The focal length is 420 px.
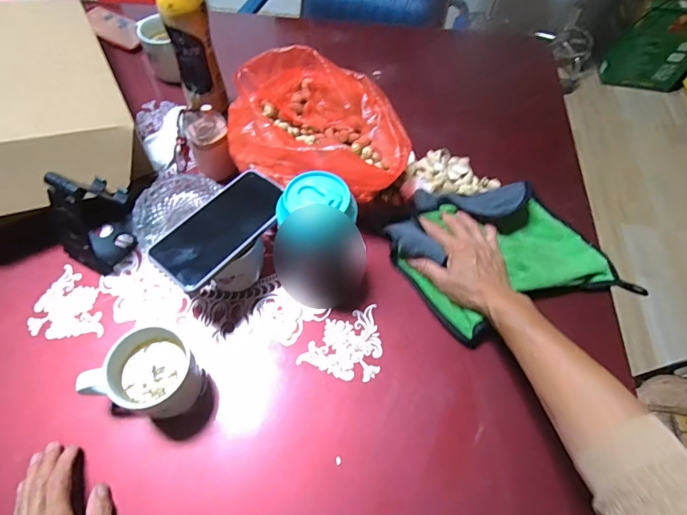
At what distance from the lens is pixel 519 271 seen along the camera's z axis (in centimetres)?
53.1

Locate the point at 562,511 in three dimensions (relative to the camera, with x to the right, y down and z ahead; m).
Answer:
(0.202, 0.236, 0.405)

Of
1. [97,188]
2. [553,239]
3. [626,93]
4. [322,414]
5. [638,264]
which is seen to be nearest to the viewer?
[322,414]

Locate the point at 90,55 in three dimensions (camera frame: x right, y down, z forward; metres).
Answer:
(-0.379, -0.302, 0.599)

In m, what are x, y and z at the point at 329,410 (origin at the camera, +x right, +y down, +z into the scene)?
(-0.016, 0.164, 0.448)

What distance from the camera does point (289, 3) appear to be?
2089 mm

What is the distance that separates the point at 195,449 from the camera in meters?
0.422

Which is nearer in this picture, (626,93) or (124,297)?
(124,297)

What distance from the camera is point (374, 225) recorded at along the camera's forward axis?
22.07 inches

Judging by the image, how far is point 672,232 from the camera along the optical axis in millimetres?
1623

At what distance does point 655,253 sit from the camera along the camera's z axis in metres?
1.532

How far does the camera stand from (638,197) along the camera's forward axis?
162.7 centimetres

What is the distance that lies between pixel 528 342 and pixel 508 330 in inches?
0.89

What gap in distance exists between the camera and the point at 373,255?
1.798 ft

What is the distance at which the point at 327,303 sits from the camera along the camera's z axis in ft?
1.635

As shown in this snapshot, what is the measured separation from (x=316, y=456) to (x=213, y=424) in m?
0.114

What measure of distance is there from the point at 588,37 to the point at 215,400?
2.306 metres

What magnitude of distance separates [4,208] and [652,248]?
1819 millimetres

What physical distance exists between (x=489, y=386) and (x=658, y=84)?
220.9cm

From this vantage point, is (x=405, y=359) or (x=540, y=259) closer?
(x=405, y=359)

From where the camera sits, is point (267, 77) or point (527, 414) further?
point (267, 77)

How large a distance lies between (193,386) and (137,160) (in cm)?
32.0

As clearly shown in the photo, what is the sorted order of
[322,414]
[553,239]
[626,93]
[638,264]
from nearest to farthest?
1. [322,414]
2. [553,239]
3. [638,264]
4. [626,93]
